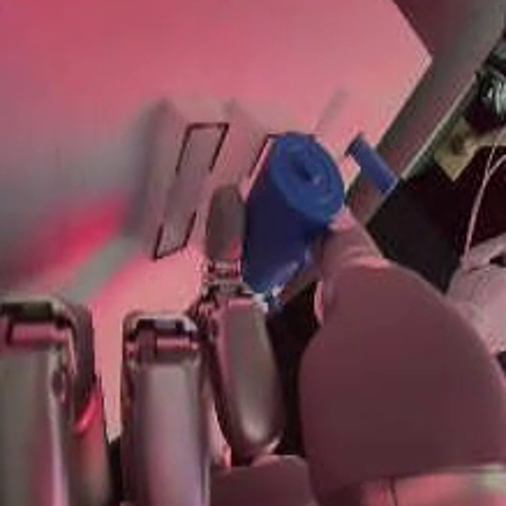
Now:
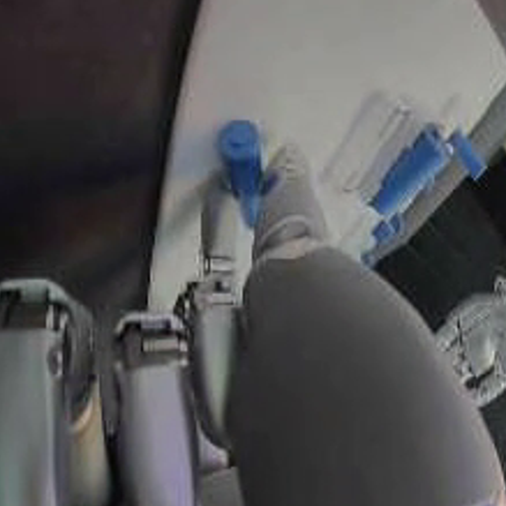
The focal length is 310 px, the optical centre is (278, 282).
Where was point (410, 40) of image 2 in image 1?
[200, 5]
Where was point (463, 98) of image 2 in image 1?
[352, 97]
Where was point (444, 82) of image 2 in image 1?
[315, 71]
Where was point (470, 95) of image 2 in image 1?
[370, 90]
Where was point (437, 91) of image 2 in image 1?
[305, 85]
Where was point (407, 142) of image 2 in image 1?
[245, 168]
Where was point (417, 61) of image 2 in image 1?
[236, 40]
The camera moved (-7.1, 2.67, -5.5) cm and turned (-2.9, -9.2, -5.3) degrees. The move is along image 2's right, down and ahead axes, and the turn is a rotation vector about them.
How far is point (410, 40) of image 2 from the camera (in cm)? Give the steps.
Same point in image 1: (200, 5)
Lens distortion: too large to triangulate
Depth ≈ 13.1 cm
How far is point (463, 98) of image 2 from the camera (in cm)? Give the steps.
Same point in image 1: (352, 97)
Lens distortion: too large to triangulate
Depth ≈ 23.4 cm
